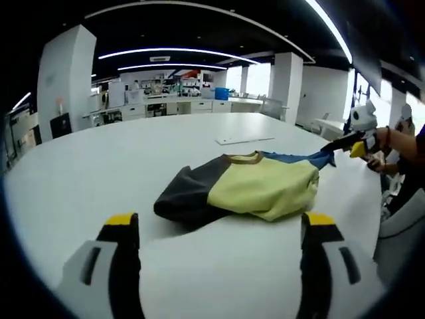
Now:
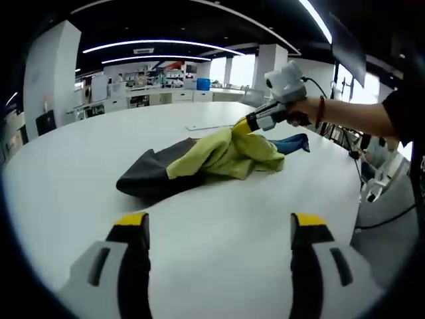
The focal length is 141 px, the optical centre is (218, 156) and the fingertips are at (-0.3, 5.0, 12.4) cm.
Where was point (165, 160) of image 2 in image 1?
[202, 179]
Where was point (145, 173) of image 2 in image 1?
[184, 195]
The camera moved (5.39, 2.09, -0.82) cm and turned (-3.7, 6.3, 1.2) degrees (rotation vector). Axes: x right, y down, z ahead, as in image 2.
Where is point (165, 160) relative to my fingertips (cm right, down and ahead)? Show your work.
Same point in image 1: (202, 179)
Lens distortion: too large to triangulate
Depth by eye ≈ 31.2 cm
Right of the camera ≈ -12.4 cm
Down from the camera ≈ 1.0 cm
From the fingertips = (right, down, depth) − fingertips = (-12.4, 1.0, 31.2) − (-0.3, 5.0, 12.4) = (-12.1, -4.0, 18.8) cm
Would closing now pinch that exact spot? no
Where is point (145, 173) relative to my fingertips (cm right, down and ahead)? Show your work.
Same point in image 1: (184, 195)
Lens distortion: too large to triangulate
Depth by eye ≈ 23.0 cm
Right of the camera ≈ -13.1 cm
Down from the camera ≈ 3.2 cm
From the fingertips = (right, down, depth) − fingertips = (-13.1, 3.2, 23.0) − (-0.3, 5.0, 12.4) = (-12.8, -1.8, 10.6) cm
Would closing now pinch that exact spot? no
